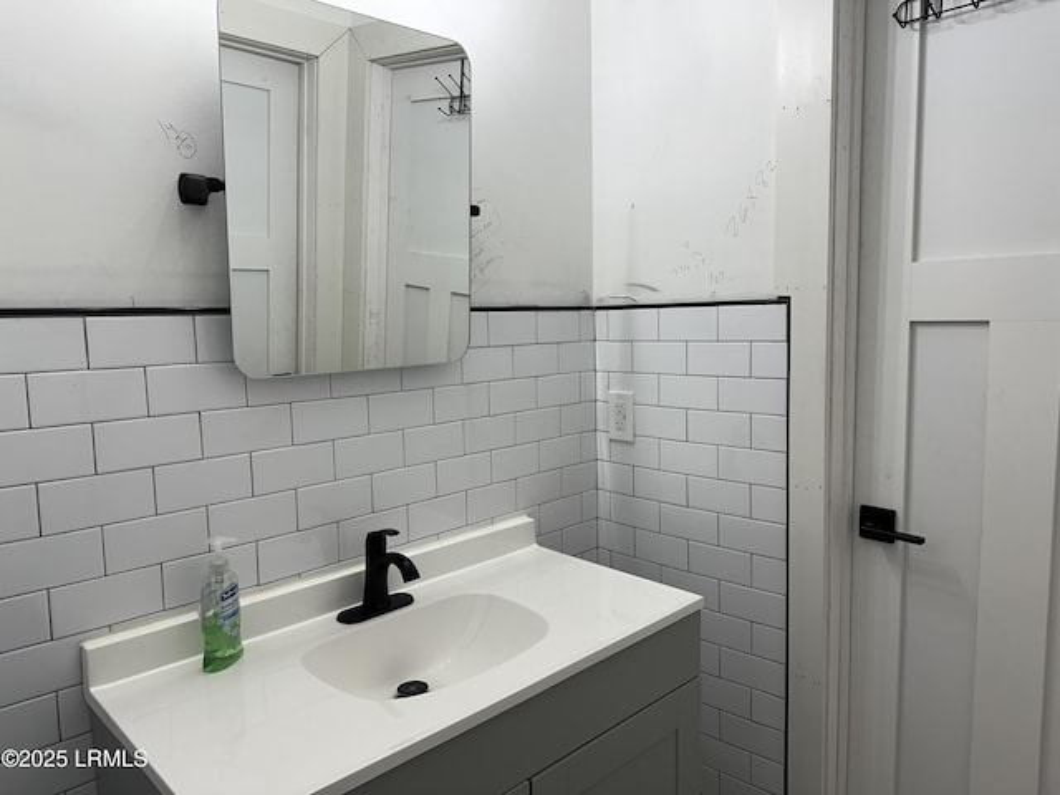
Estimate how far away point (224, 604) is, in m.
1.222
